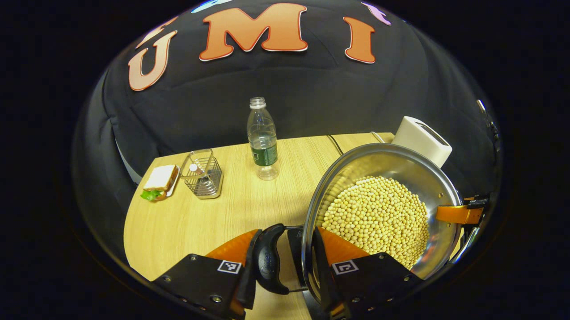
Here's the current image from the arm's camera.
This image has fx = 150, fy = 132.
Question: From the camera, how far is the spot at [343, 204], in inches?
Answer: The distance between the lens and the spot at [343, 204] is 7.0in.

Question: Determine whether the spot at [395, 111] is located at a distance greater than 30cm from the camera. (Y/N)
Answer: Y

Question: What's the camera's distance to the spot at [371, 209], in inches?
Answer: The distance between the lens and the spot at [371, 209] is 6.6in.

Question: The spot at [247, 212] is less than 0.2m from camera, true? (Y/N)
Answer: N

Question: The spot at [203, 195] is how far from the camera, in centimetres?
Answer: The distance between the lens and the spot at [203, 195] is 28.6cm.

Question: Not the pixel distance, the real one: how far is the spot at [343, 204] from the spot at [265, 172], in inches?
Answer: The distance of the spot at [343, 204] from the spot at [265, 172] is about 8.0in.

